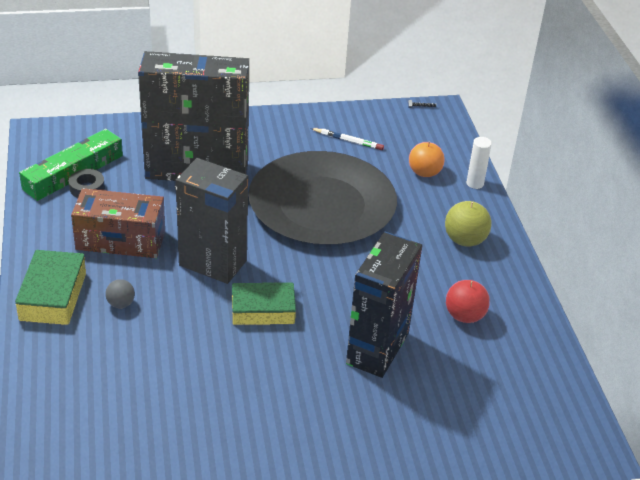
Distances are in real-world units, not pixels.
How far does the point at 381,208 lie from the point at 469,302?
0.923 feet

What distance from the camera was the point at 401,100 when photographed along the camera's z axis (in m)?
2.074

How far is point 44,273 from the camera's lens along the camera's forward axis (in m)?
1.604

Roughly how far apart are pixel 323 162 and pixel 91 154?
395 mm

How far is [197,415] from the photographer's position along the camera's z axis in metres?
1.469

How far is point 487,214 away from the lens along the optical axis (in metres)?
1.735

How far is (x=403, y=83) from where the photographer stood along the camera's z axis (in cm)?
382.1

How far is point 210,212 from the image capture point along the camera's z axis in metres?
1.588

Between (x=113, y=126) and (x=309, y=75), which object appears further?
(x=309, y=75)

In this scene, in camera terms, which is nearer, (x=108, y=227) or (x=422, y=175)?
(x=108, y=227)

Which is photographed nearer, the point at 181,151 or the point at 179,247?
the point at 179,247

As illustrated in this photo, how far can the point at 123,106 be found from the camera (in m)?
3.621

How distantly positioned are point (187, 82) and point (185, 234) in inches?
9.96

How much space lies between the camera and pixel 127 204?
5.521ft

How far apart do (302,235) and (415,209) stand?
0.213m

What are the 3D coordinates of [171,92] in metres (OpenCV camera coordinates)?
(-0.236, -0.235, 1.733)

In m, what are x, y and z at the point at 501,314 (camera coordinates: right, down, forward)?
(0.275, 0.113, 1.649)
